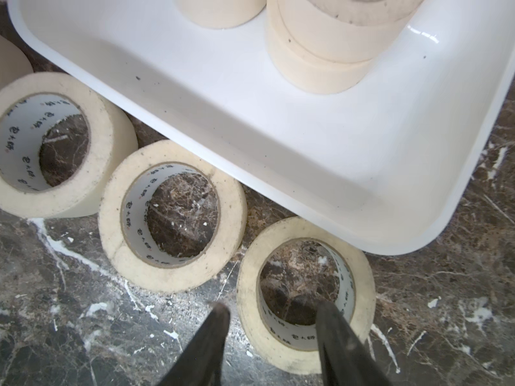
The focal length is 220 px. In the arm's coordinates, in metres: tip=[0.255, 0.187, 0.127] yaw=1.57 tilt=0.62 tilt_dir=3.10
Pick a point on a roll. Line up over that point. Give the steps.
Roll: at (284, 343)
Going straight down, the gripper lands at: (271, 267)
Gap right in the picture ≈ 0.010 m
Gap up in the picture ≈ -0.048 m
Picture right, in the arm's axes = (cos(yaw), sin(yaw)) = (cos(1.57), sin(1.57)) = (0.001, 1.000)
Picture up, in the arm's axes = (-sin(yaw), cos(yaw)) = (-1.000, 0.001)
Move = gap right × picture right + gap up × picture up = 0.010 × (0.001, 1.000) + (-0.048) × (-1.000, 0.001) = (0.048, 0.010) m
Goal = tip + move = (0.255, 0.187) + (0.048, 0.010) = (0.303, 0.197) m
Length of the move = √(0.048² + 0.010²) = 0.049 m
Already lined up (within 0.02 m)? 0.049 ≥ 0.02, so no
